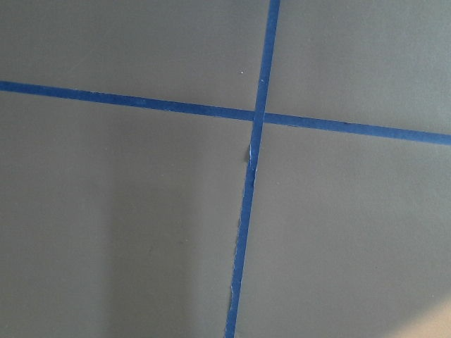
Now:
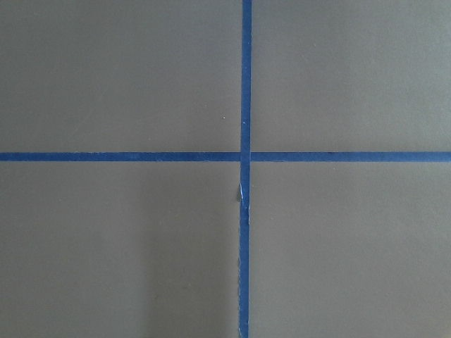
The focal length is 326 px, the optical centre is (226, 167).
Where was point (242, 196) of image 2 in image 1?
[251, 157]
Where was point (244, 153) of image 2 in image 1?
[258, 113]
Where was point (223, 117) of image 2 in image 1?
[241, 72]
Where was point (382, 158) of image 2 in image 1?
[395, 135]
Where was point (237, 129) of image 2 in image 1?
[254, 87]
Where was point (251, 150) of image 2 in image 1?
[266, 110]
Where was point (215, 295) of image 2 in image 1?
[212, 252]
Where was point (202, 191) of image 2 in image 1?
[210, 147]
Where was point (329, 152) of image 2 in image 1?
[344, 122]
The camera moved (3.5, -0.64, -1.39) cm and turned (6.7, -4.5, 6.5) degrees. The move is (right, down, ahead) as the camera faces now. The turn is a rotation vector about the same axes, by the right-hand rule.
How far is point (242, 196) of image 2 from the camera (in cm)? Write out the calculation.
Match in image 1: (251, 157)
Lens distortion: small
With the camera's turn undone = (251, 157) rotated by (-6.7, 4.5, -6.5) degrees = (278, 191)
Shift in x = 278 - 242 = 36 px
Pixels from centre = 278 - 226 = 52 px
Depth = (focal length * move right - pixels from centre * move ahead) / shift = (326 * 3.5 - 52 * (-1.39)) / 36 = (1141 - (-72.28)) / 36 = 1213.28 / 36 = 33.7 cm
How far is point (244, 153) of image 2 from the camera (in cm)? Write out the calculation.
Match in image 1: (258, 113)
Lens distortion: small
With the camera's turn undone = (258, 113) rotated by (-6.7, 4.5, -6.5) degrees = (279, 146)
Shift in x = 279 - 244 = 35 px
Pixels from centre = 279 - 226 = 53 px
Depth = (focal length * move right - pixels from centre * move ahead) / shift = (326 * 3.5 - 53 * (-1.39)) / 35 = (1141 - (-73.67)) / 35 = 1214.67 / 35 = 34.7 cm
